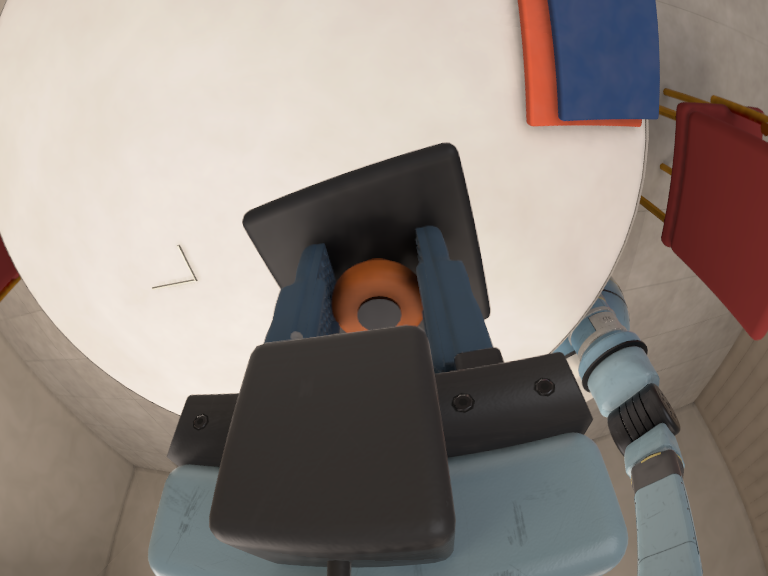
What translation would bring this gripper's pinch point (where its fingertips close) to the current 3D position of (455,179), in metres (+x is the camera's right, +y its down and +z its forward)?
(0.033, -0.032, -0.023)

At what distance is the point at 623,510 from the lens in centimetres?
215.1

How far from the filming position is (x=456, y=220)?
146 millimetres

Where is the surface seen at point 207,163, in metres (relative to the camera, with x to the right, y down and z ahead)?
(-0.275, -0.194, 0.470)

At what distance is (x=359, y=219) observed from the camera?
0.475 feet

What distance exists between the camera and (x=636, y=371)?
0.586 meters

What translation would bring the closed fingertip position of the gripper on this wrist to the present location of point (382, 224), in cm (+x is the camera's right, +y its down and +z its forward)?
(0.3, -1.5, -1.1)

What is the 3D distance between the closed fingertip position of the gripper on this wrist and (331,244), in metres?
0.021

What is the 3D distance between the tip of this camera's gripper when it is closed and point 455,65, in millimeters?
391

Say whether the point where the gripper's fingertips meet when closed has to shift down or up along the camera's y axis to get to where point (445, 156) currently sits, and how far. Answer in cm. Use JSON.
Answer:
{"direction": "up", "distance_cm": 4.0}

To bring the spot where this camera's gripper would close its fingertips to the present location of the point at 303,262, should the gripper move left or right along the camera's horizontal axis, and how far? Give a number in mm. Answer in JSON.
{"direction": "left", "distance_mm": 29}

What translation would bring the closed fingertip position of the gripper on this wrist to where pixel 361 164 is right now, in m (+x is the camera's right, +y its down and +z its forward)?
(-0.029, -0.169, 0.330)

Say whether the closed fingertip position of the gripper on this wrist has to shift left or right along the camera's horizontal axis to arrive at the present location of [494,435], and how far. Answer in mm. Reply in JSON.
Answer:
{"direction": "right", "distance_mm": 25}

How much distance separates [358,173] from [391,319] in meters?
0.061

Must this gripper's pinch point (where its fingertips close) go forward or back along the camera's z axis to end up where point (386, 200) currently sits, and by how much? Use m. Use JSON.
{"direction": "back", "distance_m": 0.018}

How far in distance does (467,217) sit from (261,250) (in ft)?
0.308

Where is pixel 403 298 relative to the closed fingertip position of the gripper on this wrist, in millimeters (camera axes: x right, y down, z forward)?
(12, 16, -20)

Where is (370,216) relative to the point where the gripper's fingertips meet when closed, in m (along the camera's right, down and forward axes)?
(-0.002, -0.018, -0.014)

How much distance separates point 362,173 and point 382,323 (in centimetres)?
6.2

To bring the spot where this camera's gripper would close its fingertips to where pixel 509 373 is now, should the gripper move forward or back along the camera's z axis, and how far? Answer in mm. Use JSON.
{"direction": "back", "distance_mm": 88}
